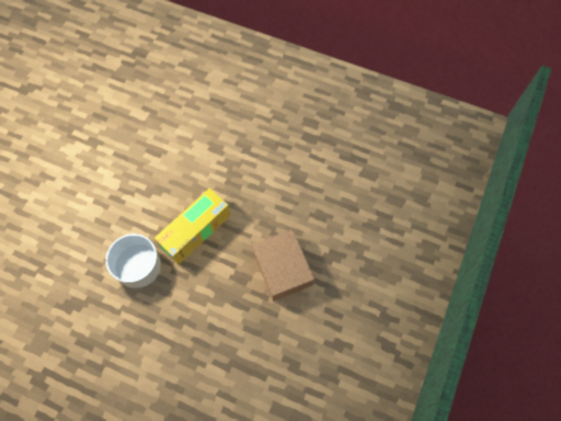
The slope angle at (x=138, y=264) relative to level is 0°.
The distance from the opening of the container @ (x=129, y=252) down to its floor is 5 centimetres.
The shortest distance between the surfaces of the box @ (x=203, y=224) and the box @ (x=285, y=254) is 9 centimetres.
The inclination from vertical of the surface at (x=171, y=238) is 90°.
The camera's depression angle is 68°.
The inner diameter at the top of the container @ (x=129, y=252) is 10 centimetres.
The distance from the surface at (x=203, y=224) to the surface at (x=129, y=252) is 17 centimetres.
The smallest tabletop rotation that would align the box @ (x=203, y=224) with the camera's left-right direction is 46°.
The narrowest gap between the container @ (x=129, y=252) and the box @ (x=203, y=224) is 1 centimetre.
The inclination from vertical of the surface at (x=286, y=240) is 90°.
